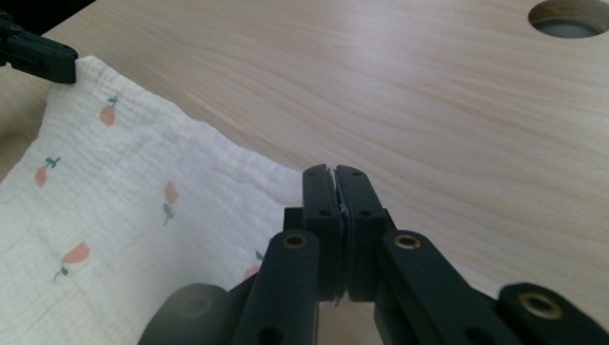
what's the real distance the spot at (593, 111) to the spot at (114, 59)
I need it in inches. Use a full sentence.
The straight-line distance between the spot at (593, 111) and the spot at (114, 59) is 16.1in.
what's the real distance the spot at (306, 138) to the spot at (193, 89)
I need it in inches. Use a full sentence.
The straight-line distance between the spot at (306, 138) and the spot at (193, 89) is 4.9in.
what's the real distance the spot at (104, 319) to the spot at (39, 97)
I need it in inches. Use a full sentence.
The straight-line distance between the spot at (104, 319) and the spot at (39, 97) is 11.3in.
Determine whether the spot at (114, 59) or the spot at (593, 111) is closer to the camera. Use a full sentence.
Between the spot at (114, 59) and the spot at (593, 111), the one that comes first in depth is the spot at (593, 111).
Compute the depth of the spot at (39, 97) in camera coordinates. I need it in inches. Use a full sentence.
In camera coordinates, the spot at (39, 97) has a depth of 13.0in.
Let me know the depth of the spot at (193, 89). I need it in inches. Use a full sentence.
From the viewpoint of this photo, the spot at (193, 89) is 10.6in away.
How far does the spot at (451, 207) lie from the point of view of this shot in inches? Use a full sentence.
Looking through the camera, the spot at (451, 207) is about 6.3in away.
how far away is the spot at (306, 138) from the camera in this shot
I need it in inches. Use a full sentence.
The estimated depth of the spot at (306, 138) from the camera is 8.2in.
